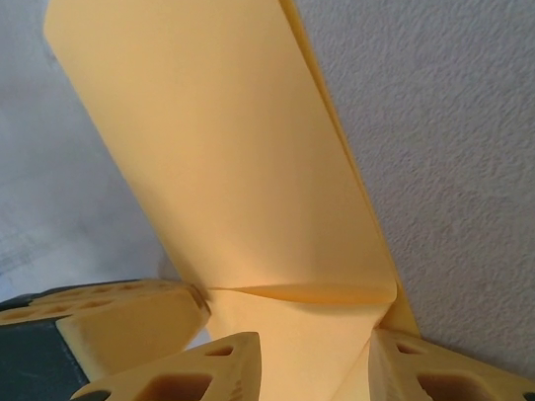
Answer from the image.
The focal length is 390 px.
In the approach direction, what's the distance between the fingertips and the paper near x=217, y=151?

Approx. 1.2 inches.

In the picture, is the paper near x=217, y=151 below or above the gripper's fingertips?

Above.

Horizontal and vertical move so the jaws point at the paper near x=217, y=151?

1.0 inches left, 1.6 inches up.

